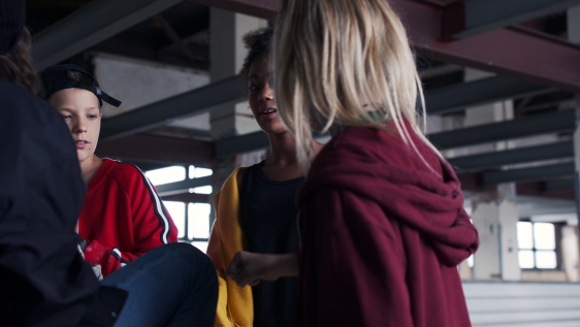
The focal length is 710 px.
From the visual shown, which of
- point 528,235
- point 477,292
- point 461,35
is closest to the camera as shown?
point 461,35

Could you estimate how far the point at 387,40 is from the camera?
1.34 metres

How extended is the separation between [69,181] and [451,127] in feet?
42.7

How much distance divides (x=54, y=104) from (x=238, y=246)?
2.16 feet

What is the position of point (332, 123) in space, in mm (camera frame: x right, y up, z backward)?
(82, 77, -1366)

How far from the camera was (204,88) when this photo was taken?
5.94 meters

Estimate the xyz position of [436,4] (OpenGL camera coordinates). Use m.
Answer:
(1.00, 1.09, -4.85)

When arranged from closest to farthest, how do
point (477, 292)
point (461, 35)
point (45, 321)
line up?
1. point (45, 321)
2. point (461, 35)
3. point (477, 292)

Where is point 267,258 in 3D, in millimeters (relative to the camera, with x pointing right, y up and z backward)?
(-43, -185, -1388)

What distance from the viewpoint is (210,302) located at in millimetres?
1551

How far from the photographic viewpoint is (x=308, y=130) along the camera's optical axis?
51.6 inches

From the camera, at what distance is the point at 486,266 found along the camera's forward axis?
11.0 metres

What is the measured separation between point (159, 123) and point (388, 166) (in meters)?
5.53

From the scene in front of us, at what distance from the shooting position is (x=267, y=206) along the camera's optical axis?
2020 millimetres

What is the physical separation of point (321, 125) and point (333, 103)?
0.24 feet

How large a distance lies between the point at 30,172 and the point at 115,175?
100 cm

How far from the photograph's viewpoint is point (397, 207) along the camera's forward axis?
1202mm

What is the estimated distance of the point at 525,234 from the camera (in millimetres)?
19520

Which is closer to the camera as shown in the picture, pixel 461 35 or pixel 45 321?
pixel 45 321

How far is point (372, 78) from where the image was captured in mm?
1302

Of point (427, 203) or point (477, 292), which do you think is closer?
point (427, 203)

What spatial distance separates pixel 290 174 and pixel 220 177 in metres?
5.57
